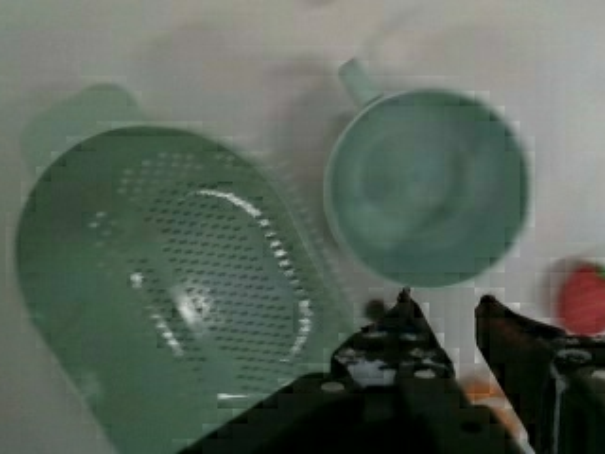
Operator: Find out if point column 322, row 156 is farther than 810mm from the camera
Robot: No
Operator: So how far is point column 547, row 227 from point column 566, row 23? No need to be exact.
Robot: 150mm
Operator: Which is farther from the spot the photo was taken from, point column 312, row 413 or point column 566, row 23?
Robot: Point column 566, row 23
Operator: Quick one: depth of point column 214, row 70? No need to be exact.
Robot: 423mm
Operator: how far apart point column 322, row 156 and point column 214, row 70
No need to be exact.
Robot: 100mm
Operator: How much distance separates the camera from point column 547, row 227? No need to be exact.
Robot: 402mm
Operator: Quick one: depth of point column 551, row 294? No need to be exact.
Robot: 397mm
